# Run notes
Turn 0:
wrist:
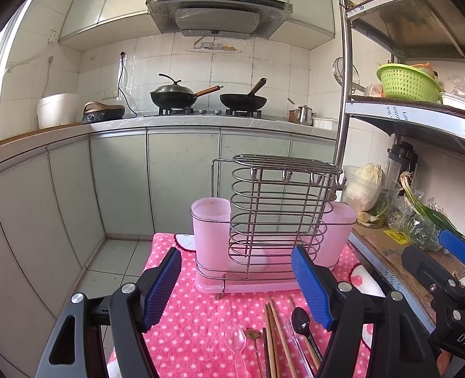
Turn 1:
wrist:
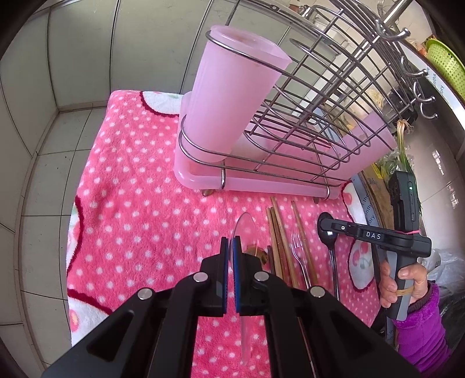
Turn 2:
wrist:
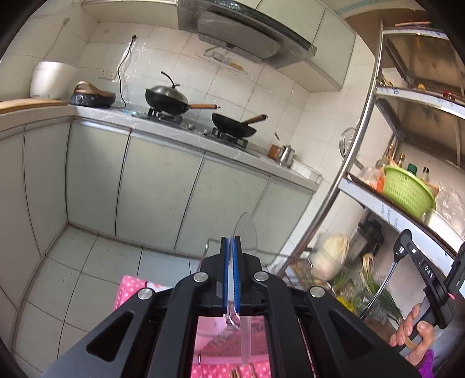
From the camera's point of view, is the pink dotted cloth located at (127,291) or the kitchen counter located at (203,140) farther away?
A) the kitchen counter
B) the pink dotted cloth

A) the kitchen counter

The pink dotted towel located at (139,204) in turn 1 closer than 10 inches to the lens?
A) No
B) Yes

B) Yes

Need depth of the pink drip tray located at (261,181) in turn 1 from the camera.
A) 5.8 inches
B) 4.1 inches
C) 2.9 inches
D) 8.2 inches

D) 8.2 inches

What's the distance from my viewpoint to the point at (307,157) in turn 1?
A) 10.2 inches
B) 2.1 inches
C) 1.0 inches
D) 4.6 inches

A) 10.2 inches

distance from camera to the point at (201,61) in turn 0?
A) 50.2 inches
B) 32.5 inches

A) 50.2 inches

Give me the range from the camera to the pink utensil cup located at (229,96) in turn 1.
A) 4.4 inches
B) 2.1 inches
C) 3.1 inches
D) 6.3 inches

A) 4.4 inches

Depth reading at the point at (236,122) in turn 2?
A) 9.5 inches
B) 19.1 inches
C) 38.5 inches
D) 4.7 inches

C) 38.5 inches

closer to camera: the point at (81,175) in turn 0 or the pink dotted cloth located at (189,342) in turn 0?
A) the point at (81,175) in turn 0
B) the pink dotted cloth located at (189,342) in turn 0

B) the pink dotted cloth located at (189,342) in turn 0

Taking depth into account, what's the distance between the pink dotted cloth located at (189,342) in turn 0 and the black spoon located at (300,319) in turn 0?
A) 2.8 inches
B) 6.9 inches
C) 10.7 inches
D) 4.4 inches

B) 6.9 inches

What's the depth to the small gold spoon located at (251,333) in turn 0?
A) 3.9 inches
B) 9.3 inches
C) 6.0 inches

B) 9.3 inches

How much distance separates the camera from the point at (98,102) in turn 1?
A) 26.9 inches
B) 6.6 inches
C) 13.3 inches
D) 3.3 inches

A) 26.9 inches

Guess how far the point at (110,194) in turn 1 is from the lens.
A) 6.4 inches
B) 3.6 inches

A) 6.4 inches

